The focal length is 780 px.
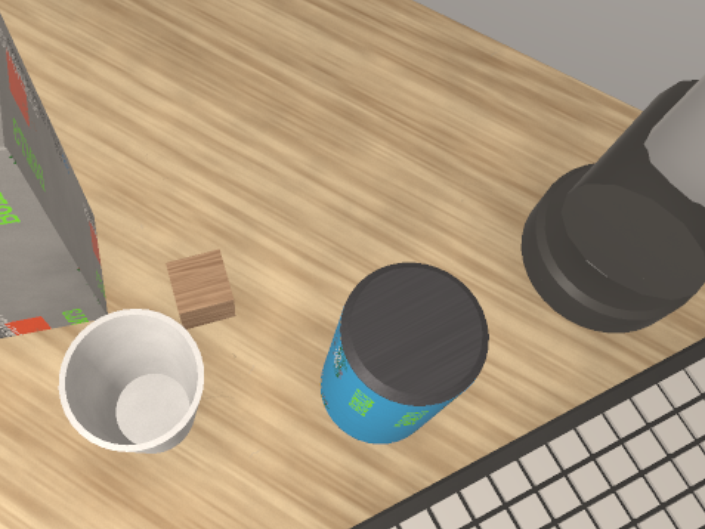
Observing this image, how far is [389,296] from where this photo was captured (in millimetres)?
349

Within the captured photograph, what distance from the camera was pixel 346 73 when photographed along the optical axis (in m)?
0.535

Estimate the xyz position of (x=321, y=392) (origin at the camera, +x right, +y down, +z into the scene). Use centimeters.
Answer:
(-1.8, 7.3, 44.4)

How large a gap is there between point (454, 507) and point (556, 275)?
0.144 metres

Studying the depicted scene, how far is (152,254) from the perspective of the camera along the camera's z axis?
0.471 metres

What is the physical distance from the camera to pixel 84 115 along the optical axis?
500 mm

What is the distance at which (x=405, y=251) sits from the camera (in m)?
0.491

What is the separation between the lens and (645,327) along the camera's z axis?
19.08 inches

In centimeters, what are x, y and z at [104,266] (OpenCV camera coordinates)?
(-15.3, 0.1, 46.4)

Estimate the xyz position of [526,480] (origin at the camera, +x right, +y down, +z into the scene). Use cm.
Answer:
(9.3, 11.7, 43.2)

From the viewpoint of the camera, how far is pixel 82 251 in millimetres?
396

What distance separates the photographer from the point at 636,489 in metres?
0.438

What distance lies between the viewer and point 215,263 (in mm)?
440
